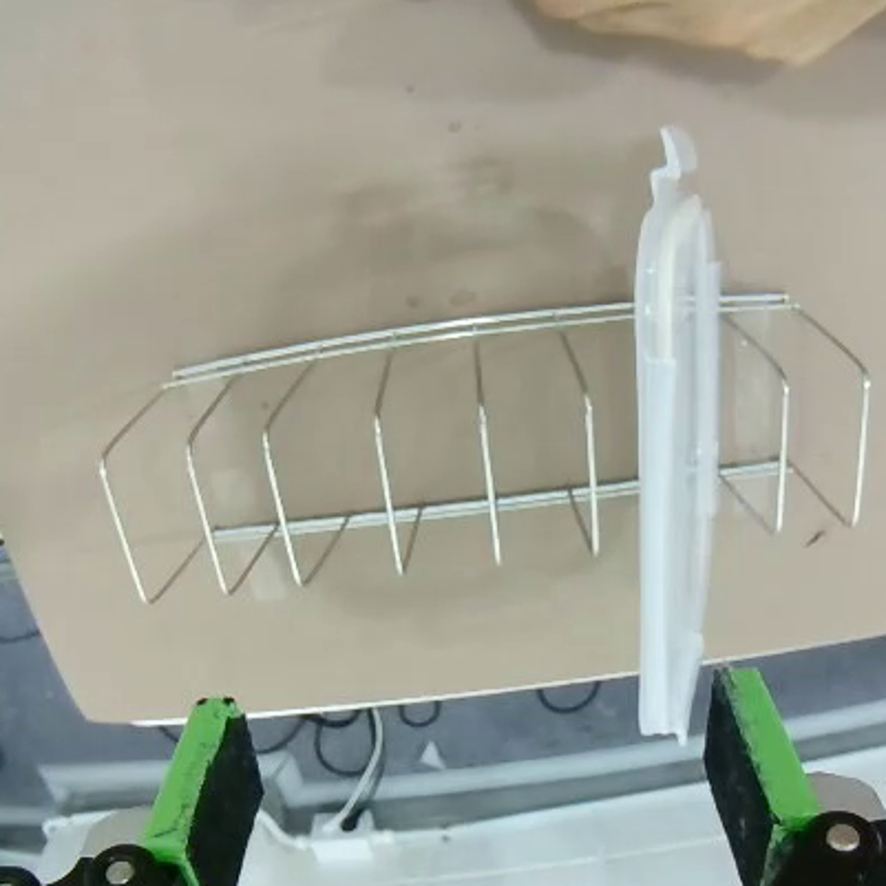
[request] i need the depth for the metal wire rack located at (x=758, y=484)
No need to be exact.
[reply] The depth is 16 inches.
